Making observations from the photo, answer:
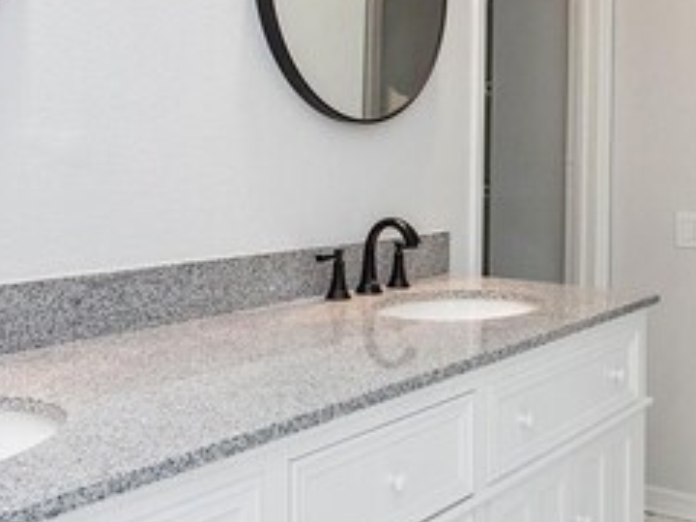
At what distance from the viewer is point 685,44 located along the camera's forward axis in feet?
9.48

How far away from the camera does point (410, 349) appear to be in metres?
1.48

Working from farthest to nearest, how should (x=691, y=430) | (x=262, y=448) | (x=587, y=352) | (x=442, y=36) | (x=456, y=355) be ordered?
(x=691, y=430)
(x=442, y=36)
(x=587, y=352)
(x=456, y=355)
(x=262, y=448)

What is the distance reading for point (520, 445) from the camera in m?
1.58

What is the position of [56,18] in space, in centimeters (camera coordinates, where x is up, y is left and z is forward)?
(38, 44, 149)

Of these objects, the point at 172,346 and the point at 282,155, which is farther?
the point at 282,155

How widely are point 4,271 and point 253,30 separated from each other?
0.64m

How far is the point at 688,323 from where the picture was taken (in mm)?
2980

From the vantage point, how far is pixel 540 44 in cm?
324

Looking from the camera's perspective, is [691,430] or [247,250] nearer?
[247,250]

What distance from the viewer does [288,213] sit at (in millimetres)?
1914

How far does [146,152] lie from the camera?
1634 millimetres

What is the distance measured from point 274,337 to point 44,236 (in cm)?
38

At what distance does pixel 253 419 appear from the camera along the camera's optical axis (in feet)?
3.63

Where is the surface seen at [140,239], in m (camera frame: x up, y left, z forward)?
(0.04, 0.34, 1.64)

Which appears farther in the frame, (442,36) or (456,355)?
(442,36)

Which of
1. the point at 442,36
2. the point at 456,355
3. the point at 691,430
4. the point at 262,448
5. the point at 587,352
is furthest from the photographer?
the point at 691,430

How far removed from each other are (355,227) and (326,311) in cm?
32

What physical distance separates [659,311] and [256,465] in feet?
7.42

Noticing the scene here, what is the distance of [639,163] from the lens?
304cm

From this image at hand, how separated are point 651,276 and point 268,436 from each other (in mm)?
2262

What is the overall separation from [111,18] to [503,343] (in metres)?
0.82

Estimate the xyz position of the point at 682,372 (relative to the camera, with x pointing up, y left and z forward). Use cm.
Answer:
(-37, -110, 301)
